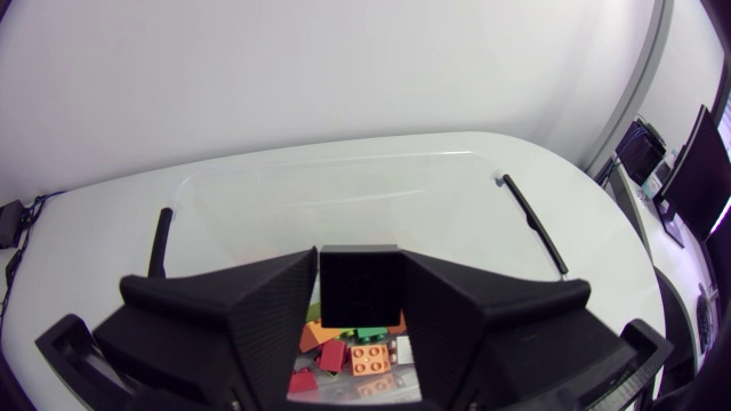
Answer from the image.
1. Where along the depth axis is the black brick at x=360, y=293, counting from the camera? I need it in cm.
9.8
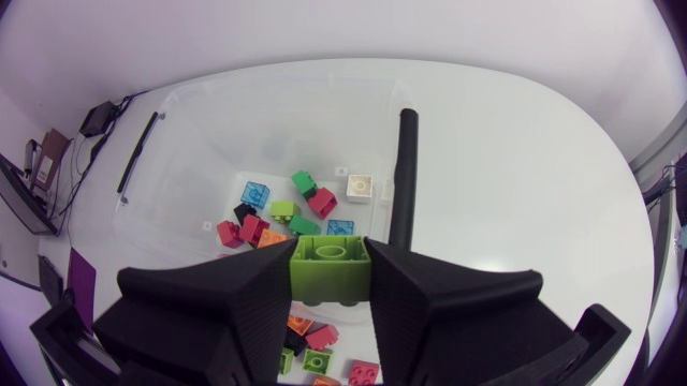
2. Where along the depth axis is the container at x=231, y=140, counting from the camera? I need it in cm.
31.1
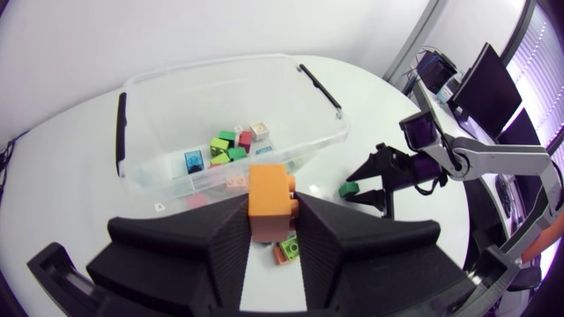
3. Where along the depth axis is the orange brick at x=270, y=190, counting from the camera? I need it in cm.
9.8
